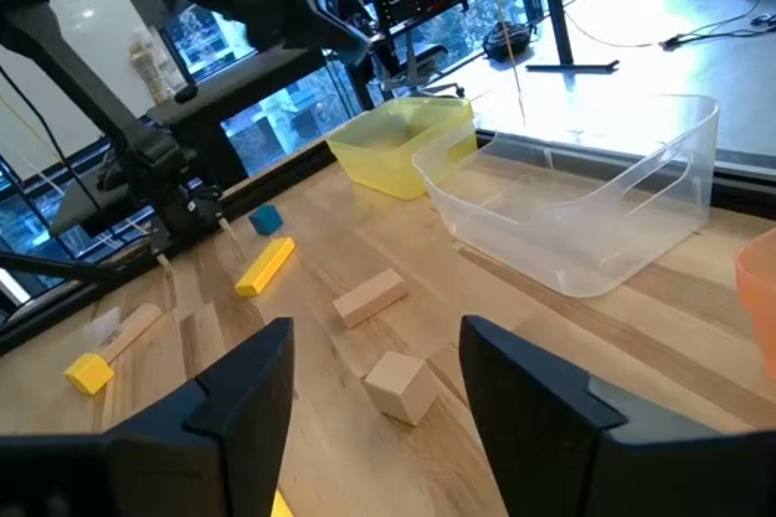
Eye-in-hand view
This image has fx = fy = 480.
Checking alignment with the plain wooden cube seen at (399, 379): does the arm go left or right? right
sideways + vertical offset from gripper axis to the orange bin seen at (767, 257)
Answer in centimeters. right by 18.4, down by 2.1
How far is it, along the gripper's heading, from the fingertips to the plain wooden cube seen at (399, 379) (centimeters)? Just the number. 15.1
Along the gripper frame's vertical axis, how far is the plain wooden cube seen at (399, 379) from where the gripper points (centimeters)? down by 11.9
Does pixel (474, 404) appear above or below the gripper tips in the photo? below
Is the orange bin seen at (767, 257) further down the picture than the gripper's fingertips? no
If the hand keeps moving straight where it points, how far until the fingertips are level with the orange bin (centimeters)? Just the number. 10.3
